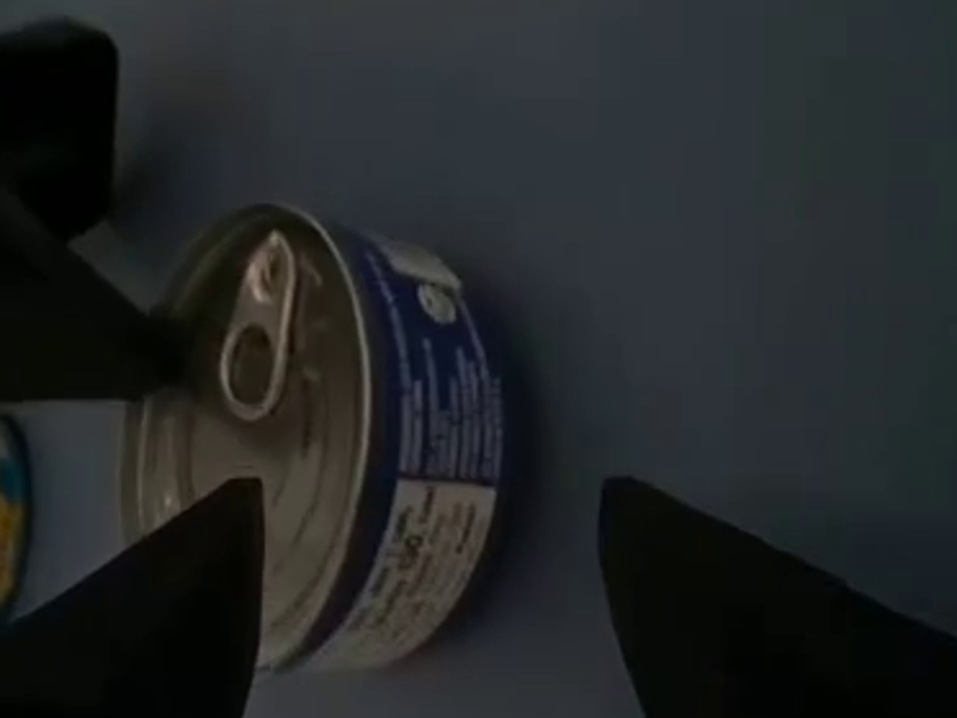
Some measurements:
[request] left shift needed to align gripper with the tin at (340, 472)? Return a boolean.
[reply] True
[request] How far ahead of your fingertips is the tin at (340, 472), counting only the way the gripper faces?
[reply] Along the gripper's pointing direction, the tin at (340, 472) lies ahead of the fingertips by 2.0 cm.
